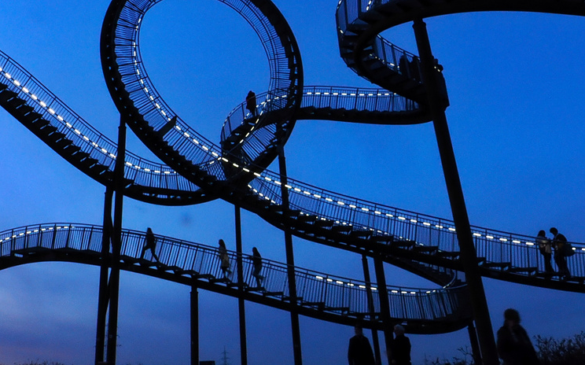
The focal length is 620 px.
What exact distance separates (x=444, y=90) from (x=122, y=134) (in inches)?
465

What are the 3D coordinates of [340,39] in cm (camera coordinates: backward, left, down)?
(-2051, -151, -479)

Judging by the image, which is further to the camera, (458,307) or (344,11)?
(458,307)

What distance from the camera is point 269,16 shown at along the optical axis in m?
25.1

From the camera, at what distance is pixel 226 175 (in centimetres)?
2345

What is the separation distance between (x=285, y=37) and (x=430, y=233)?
9.68 metres

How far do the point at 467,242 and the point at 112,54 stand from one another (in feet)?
46.4

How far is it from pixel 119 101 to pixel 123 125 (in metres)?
1.01

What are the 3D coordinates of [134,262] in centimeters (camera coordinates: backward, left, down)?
(-2247, 586, 289)

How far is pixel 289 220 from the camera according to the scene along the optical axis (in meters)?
23.1

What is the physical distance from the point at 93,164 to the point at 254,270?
744cm

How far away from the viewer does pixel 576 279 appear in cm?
2193

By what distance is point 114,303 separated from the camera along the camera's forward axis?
20606 millimetres

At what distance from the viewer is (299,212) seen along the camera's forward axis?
22705 millimetres

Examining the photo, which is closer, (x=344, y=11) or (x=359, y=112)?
(x=344, y=11)

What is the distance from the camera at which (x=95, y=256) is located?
23.0m

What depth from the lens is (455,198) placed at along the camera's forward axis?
741 inches

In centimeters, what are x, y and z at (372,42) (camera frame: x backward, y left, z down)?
(-2109, -262, -482)

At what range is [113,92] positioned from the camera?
2301cm

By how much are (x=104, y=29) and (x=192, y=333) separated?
12.1m
